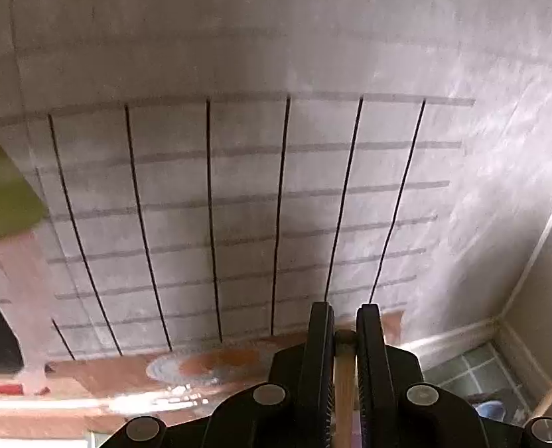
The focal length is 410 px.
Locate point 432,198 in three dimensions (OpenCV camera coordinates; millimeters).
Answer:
(109, -18, 269)

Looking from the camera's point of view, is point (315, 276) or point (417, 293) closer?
point (315, 276)

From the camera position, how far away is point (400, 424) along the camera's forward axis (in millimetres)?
71

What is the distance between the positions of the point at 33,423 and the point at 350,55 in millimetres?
407

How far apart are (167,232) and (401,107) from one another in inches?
6.02

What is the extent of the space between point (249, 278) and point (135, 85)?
147 mm

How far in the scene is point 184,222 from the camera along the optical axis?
23.3cm

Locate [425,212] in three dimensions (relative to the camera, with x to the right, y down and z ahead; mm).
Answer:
(105, -8, 275)

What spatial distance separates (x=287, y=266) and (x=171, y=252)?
7.9 centimetres

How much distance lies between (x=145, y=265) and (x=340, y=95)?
153 millimetres

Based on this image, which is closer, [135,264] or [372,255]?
[135,264]

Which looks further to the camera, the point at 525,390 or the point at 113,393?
the point at 525,390

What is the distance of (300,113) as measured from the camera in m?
0.208

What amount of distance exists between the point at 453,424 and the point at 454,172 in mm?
229

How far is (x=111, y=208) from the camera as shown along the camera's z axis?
215 millimetres

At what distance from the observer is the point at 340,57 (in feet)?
0.633

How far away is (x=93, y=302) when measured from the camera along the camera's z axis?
0.253 m

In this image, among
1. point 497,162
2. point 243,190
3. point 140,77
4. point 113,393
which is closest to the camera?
point 140,77

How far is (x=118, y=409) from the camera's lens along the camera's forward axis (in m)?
0.321

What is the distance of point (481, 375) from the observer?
0.384 metres

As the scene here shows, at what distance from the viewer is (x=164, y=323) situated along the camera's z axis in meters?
0.280

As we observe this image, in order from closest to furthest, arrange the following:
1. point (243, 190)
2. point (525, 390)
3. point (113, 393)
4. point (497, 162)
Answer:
1. point (243, 190)
2. point (497, 162)
3. point (113, 393)
4. point (525, 390)

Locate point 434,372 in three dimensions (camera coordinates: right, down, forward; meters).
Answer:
(0.167, 0.164, 0.398)
